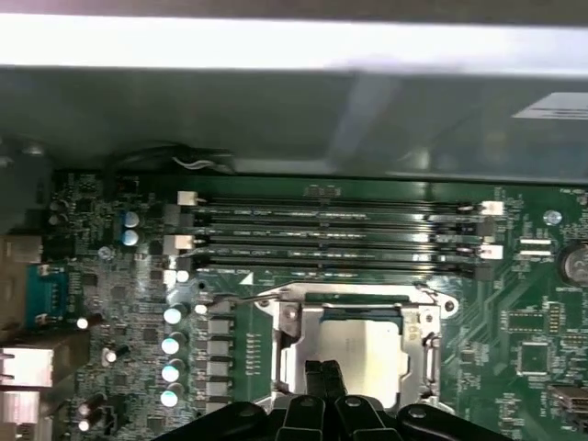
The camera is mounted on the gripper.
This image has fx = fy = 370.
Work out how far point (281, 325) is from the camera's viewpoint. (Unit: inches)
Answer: Point (281, 325) appears at a camera distance of 7.1in.
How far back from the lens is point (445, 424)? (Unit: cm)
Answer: The distance between the lens and point (445, 424) is 9.9cm.
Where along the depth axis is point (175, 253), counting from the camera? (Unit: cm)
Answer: From the viewpoint of this photo, point (175, 253) is 17.9cm away.
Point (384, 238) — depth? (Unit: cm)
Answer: Measured from the camera, point (384, 238) is 18.3cm away.
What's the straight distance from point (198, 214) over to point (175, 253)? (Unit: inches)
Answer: Taking depth into account, point (198, 214) and point (175, 253) are 0.9in apart.
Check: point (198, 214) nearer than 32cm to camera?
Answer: yes
